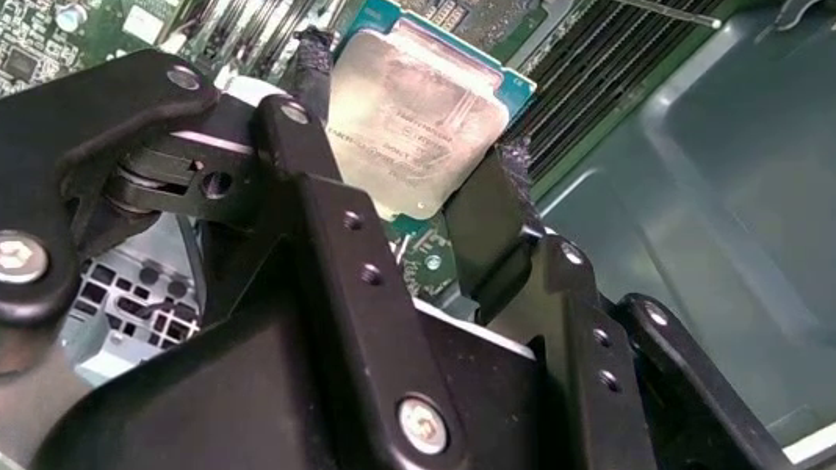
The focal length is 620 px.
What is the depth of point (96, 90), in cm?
9.0
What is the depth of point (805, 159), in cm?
18.3
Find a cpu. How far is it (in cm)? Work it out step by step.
Location: (426, 130)
Endpoints: (331, 71), (479, 160)
Apparent span = sqrt((479 - 331)^2 + (160 - 71)^2) = 173 px
Actual span ≈ 4.2 cm
Depth = focal length * actual span / apparent span = 620 * 4.2 / 173 = 15.1 cm
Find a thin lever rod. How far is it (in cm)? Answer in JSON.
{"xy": [645, 3], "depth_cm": 23.2}
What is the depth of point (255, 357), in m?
0.068
